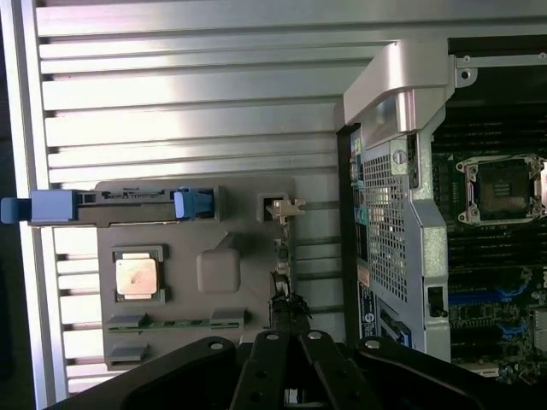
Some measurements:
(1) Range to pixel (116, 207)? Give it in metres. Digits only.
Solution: 0.219
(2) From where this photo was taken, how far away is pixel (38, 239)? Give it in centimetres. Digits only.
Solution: 37.2
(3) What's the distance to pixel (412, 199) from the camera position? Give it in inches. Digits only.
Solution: 8.9
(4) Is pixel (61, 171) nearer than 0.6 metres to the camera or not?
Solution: Yes.
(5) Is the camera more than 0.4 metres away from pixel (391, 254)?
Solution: No.
